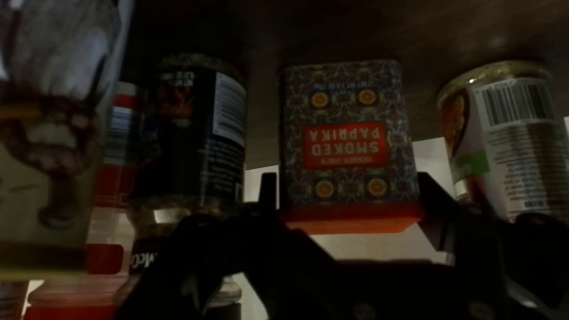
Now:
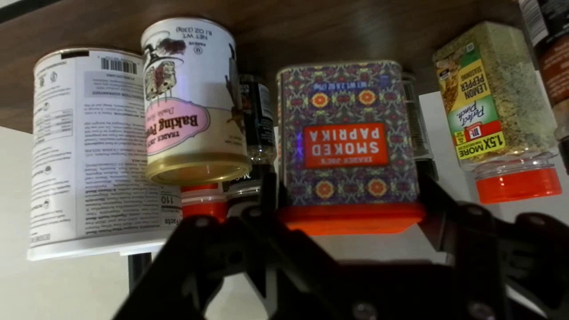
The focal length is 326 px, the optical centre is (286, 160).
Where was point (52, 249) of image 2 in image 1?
out of view
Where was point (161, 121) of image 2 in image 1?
out of view
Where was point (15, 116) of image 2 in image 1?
out of view
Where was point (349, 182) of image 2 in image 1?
moved
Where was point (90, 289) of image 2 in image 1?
out of view
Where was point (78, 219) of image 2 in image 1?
out of view
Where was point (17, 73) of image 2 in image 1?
out of view
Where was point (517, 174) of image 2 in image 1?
out of view
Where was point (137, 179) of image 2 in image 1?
out of view
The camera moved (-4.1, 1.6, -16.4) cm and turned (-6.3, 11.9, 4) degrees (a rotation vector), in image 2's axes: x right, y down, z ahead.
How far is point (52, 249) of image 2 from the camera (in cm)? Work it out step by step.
In image 1: out of view, so can't triangulate
Depth: about 19.8 cm
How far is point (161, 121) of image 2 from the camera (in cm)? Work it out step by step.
In image 1: out of view, so can't triangulate
Depth: about 20.3 cm
